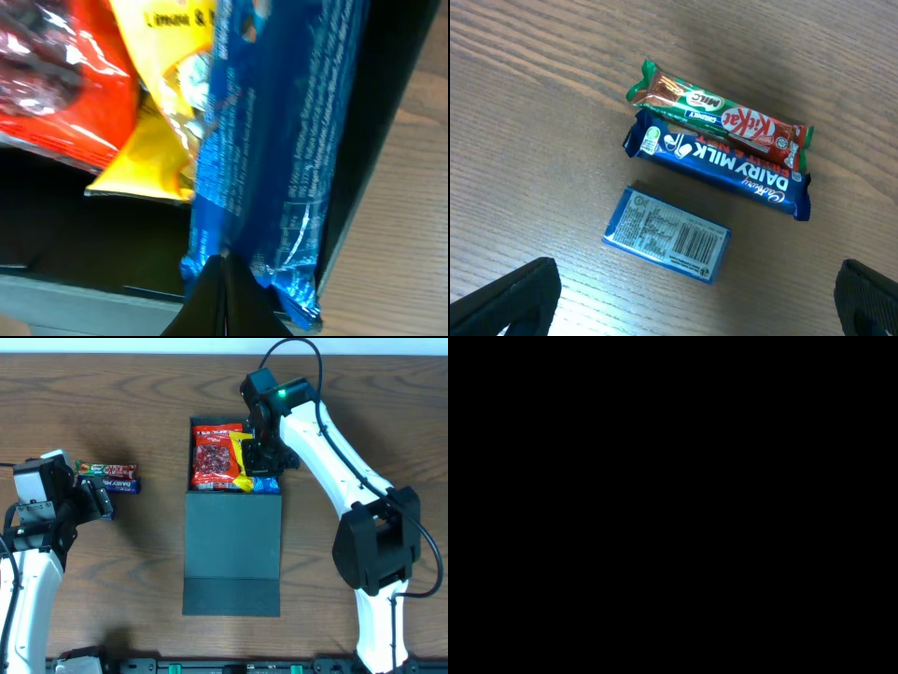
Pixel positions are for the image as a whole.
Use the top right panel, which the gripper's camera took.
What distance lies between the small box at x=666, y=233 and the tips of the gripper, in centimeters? 10.2
